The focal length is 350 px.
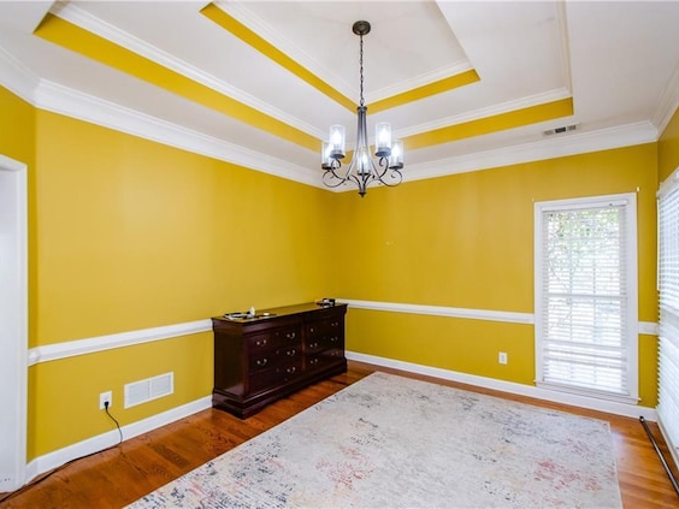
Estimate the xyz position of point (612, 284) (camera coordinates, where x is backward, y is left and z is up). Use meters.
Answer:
(-3.25, -2.63, -0.29)

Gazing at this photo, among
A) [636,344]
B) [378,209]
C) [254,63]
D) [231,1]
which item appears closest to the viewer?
[231,1]

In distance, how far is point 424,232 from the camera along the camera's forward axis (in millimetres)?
4389

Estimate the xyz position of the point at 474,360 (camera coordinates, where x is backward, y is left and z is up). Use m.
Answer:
(-3.99, -1.59, -1.24)

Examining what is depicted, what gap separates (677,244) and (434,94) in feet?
6.98

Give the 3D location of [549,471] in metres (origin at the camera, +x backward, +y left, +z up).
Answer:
(-2.34, -1.45, -1.50)

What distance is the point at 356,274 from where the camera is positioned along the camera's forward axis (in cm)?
502

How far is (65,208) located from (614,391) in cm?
493

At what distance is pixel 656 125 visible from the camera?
2.94m

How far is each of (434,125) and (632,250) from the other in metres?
2.22

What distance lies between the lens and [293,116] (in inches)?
136

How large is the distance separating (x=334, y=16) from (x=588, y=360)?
3.75 m

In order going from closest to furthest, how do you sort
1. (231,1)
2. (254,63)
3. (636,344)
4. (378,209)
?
(231,1), (254,63), (636,344), (378,209)

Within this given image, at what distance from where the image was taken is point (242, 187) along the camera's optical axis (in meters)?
3.86

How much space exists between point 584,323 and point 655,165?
158 cm

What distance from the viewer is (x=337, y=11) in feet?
7.12

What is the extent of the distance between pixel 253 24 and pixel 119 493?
313cm

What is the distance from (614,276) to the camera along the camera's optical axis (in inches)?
127

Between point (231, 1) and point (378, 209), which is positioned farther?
point (378, 209)

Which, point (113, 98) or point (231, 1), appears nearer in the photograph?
point (231, 1)

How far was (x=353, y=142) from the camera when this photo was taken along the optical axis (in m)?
3.99

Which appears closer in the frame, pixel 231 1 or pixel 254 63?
pixel 231 1

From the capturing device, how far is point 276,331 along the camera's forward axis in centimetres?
361
